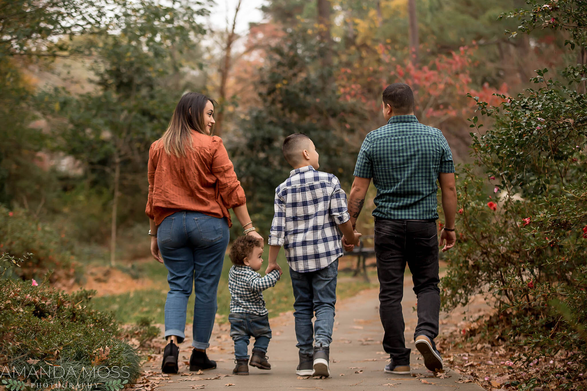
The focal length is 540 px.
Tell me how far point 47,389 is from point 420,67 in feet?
60.2

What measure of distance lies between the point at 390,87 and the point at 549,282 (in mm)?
1796

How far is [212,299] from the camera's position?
4.07 meters

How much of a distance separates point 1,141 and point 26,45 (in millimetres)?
5369

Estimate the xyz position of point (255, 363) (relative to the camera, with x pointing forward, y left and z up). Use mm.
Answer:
(3936, 273, -1213)

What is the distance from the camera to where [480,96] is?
16.2 m

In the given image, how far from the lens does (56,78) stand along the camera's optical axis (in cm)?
2867

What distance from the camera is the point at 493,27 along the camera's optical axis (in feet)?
55.0

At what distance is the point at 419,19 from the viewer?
1931 cm

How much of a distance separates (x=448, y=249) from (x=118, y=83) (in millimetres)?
12667

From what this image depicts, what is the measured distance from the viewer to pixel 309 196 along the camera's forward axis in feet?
12.6

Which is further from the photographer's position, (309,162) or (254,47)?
(254,47)

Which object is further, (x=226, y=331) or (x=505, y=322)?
(x=226, y=331)

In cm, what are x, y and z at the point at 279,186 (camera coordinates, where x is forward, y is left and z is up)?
(403, 10, 6)

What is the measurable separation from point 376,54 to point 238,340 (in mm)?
17070

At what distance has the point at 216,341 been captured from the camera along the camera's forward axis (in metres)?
5.88

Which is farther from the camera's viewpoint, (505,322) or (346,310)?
(346,310)

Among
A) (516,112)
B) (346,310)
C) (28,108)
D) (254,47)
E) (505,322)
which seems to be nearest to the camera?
(516,112)

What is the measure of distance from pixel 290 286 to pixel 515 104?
26.0ft

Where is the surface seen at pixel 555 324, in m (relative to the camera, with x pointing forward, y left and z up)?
(3.80, -1.83, -0.90)

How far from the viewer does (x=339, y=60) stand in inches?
785

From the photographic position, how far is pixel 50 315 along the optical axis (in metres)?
3.70

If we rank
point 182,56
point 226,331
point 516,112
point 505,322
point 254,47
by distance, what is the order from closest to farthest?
point 516,112 < point 505,322 < point 226,331 < point 254,47 < point 182,56
